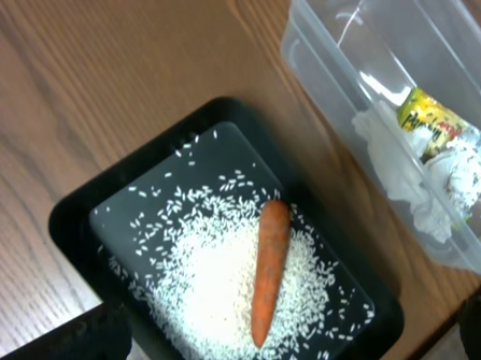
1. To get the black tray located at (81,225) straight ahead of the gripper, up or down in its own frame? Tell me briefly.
Move down.
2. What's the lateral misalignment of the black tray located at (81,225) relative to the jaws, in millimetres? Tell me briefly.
Maybe 179 millimeters left.
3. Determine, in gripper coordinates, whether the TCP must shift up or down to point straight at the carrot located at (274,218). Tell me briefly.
The gripper should go down.
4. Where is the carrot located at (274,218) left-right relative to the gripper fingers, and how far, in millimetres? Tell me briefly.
That's 15 millimeters left.
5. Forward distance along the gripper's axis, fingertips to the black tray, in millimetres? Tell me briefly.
About 182 millimeters along the axis.
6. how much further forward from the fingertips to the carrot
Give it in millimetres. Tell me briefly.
That'd be 199 millimeters.
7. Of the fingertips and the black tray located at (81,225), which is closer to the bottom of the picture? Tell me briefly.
The fingertips are nearer the bottom of the picture than the black tray located at (81,225).
